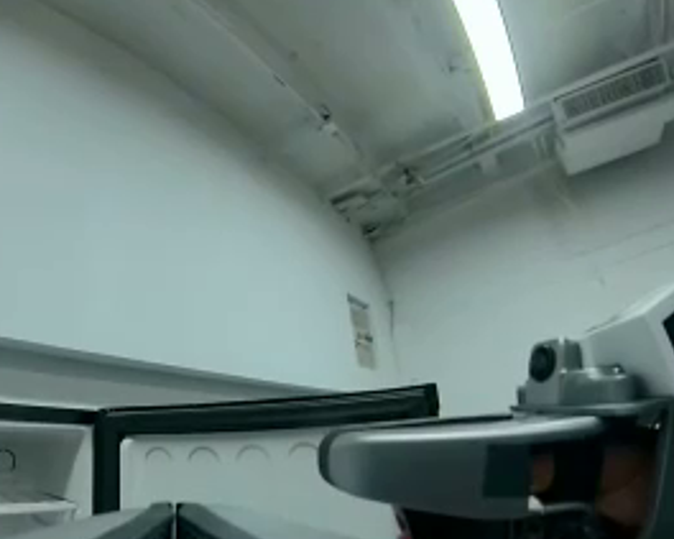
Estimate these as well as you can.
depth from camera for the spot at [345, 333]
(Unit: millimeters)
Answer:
2700 millimeters.
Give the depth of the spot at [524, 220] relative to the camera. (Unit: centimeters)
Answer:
Its depth is about 334.7 centimeters.
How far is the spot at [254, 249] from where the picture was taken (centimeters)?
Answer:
206.1 centimeters or so.
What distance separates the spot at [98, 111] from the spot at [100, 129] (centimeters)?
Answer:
They're about 10.2 centimeters apart.
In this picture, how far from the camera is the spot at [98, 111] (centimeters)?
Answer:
I'd estimate 138.8 centimeters.
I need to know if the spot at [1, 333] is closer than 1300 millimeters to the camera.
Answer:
yes
